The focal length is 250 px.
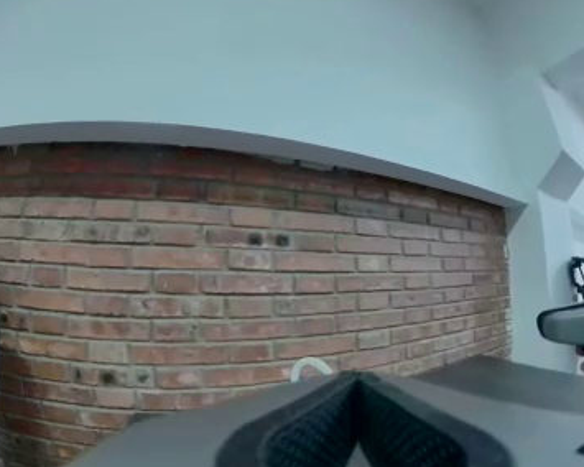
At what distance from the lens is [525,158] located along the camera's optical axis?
0.786 metres

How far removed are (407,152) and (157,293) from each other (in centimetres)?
77.0

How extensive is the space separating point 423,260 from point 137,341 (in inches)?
34.20

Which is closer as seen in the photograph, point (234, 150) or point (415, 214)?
point (234, 150)

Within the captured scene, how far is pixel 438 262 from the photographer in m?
0.773

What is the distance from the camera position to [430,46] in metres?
0.809

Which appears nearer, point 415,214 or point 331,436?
point 331,436

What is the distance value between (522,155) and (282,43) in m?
1.094

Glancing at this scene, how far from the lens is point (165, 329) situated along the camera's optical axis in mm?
575

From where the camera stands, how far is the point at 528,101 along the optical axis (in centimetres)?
75.5

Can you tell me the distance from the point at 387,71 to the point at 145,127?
720 mm

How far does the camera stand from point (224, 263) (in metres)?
0.637

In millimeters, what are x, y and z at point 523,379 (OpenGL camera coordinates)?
(669, -442, -456)

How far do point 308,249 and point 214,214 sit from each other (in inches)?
10.34

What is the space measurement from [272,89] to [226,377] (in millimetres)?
726

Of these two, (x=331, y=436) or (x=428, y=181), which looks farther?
(x=428, y=181)

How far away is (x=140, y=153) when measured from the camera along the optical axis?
640mm

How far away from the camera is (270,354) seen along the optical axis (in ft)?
2.005

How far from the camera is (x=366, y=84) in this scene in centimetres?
67.6

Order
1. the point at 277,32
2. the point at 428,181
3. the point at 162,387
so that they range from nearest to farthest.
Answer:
the point at 162,387 < the point at 277,32 < the point at 428,181

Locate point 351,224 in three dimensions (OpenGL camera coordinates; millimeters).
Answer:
(175, 29, -731)

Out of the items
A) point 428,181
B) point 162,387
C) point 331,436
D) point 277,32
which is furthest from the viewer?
point 428,181

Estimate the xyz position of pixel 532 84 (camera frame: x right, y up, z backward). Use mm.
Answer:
(1068, 760, -733)
